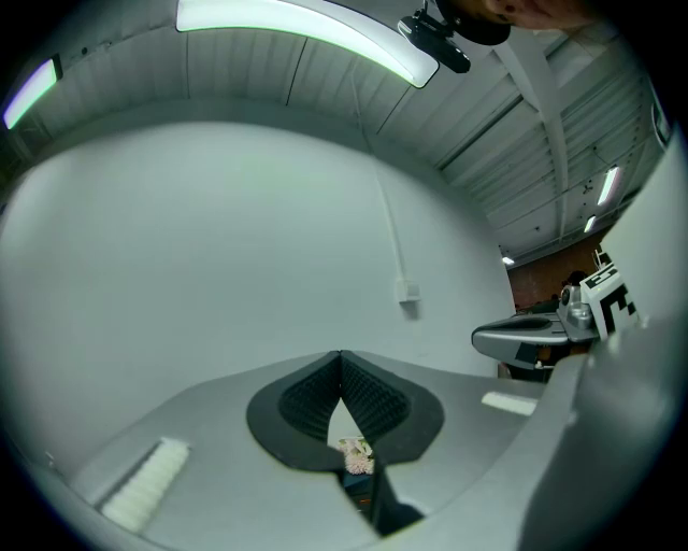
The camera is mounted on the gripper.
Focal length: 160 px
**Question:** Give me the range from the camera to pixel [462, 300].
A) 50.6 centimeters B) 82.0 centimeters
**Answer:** B

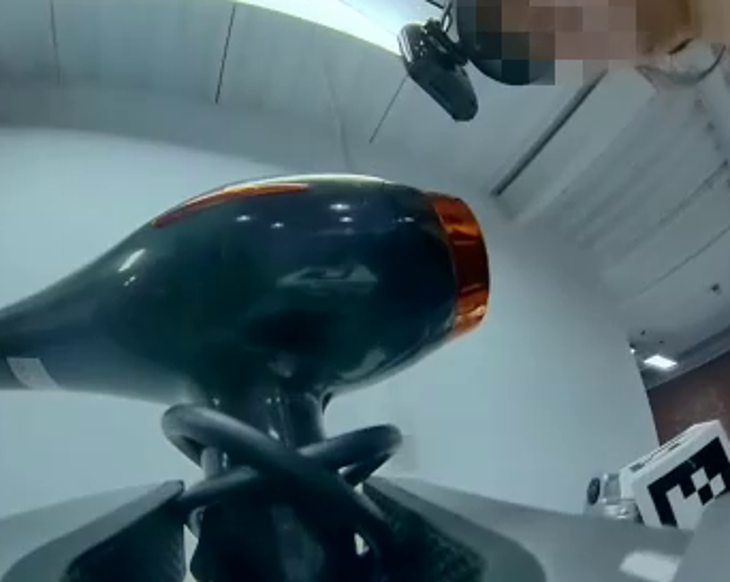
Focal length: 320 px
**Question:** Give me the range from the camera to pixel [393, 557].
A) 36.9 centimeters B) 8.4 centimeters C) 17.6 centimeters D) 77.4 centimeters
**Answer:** B

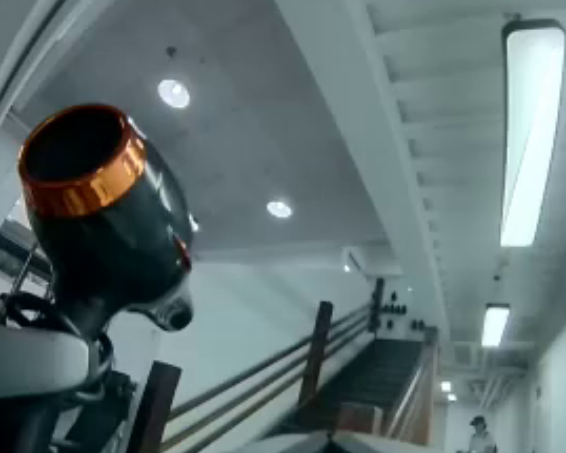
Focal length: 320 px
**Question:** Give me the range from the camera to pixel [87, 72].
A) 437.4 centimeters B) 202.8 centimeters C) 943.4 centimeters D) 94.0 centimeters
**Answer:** A

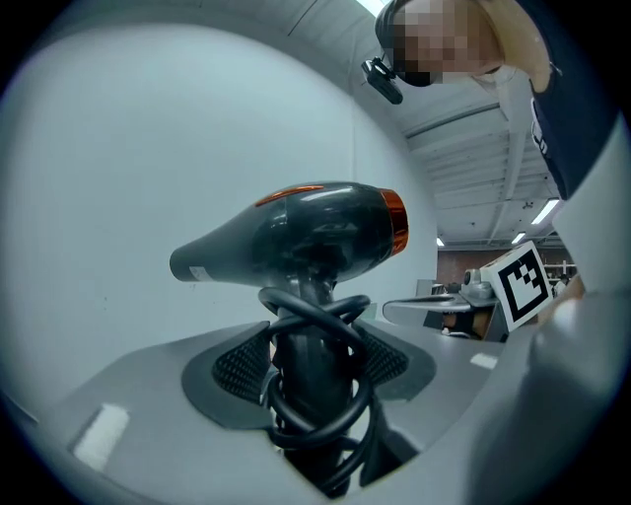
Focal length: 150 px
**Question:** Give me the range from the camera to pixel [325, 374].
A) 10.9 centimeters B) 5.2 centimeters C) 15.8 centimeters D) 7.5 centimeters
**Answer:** D

